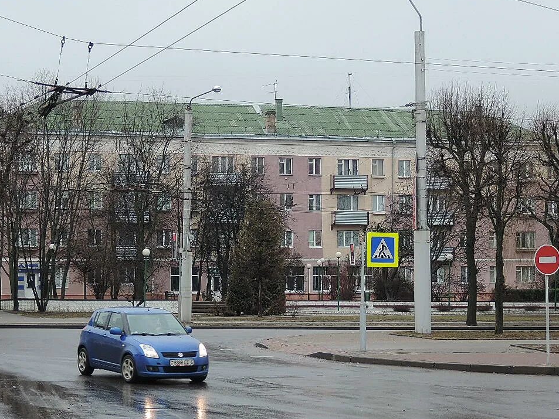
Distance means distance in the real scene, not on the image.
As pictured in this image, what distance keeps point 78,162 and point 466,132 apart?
33431 mm

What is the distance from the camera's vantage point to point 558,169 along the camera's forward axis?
157 feet

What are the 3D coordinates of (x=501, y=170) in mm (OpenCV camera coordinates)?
(9812, -1733, 46553)

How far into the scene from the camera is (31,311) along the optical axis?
62.0 meters

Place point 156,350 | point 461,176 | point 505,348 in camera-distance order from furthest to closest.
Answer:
point 461,176
point 505,348
point 156,350

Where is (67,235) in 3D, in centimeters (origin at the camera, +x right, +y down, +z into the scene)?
(-1388, 169, 6880)

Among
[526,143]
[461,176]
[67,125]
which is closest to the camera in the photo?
[461,176]

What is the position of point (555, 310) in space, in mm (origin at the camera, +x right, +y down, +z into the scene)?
(17693, 6502, 67471)

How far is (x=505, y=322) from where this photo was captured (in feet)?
166

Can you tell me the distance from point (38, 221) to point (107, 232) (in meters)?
5.78

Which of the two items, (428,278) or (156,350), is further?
(428,278)

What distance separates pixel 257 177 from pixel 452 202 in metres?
21.5

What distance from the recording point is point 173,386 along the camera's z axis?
2005cm

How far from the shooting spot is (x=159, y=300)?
2839 inches

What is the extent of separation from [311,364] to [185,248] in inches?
715

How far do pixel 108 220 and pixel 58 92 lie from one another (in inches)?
1775

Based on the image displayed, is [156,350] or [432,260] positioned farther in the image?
[432,260]

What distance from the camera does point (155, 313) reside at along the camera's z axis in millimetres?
21922

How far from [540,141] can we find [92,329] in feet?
108

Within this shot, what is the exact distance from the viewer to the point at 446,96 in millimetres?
52992

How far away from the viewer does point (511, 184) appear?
6635 centimetres

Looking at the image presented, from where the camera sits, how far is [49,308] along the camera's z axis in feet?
201

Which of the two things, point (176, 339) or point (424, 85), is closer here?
point (176, 339)
